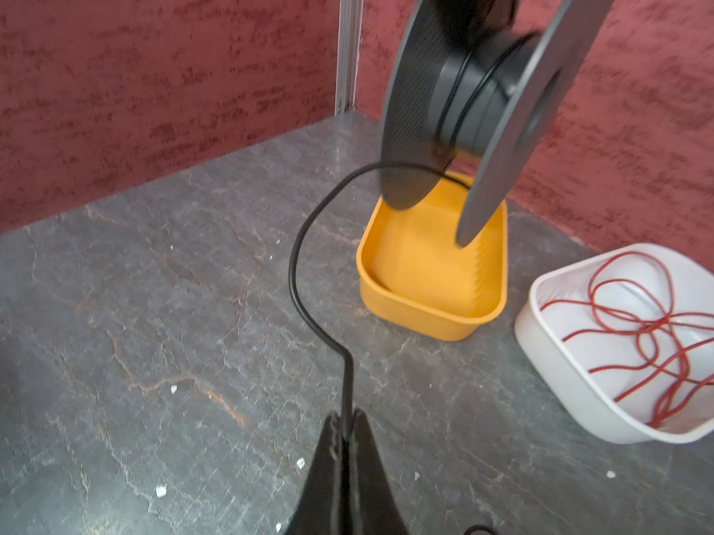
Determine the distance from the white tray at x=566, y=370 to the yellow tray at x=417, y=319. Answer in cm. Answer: 14.3 centimeters.
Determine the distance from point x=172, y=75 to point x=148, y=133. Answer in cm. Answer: 9.9 centimeters.
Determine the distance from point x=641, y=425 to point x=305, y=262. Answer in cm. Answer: 35.9 centimeters.
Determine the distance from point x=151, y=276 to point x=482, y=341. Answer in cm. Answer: 41.6 centimeters.
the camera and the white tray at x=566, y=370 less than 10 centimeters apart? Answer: No.
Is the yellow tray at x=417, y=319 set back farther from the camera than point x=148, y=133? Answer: No.
